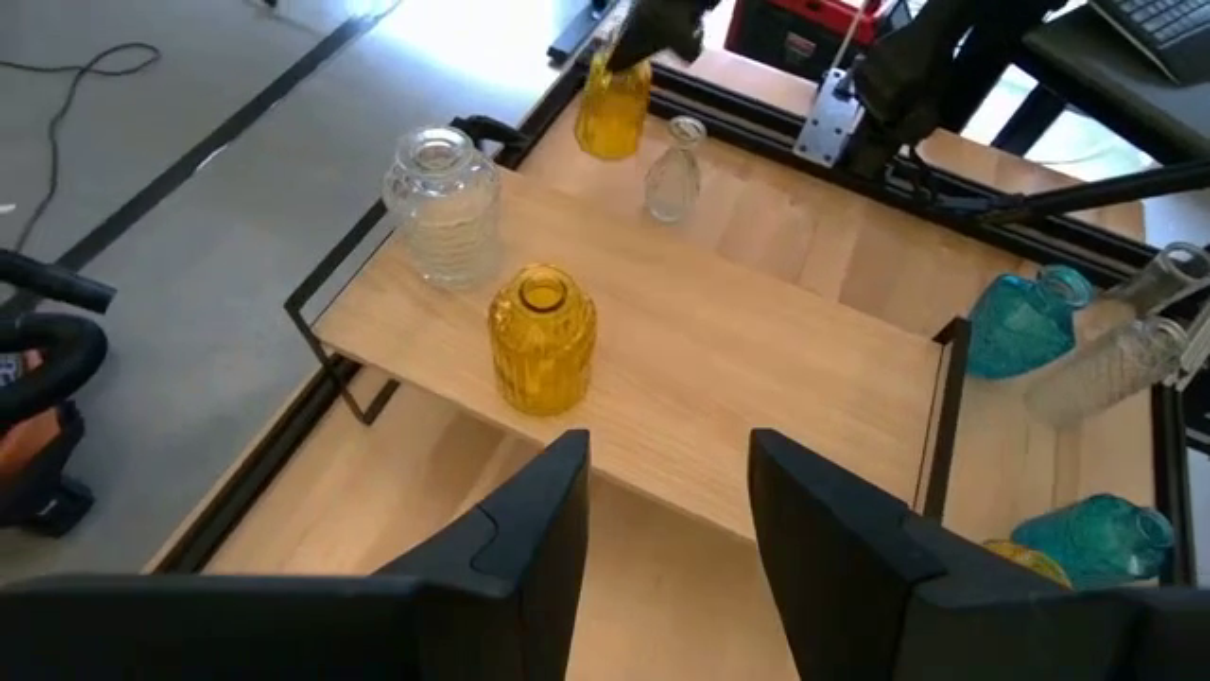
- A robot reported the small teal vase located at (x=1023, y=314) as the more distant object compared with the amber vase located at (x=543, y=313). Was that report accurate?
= yes
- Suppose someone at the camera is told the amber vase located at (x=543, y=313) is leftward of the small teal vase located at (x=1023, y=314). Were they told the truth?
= yes
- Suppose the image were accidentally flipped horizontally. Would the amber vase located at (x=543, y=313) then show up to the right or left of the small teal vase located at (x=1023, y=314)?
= right
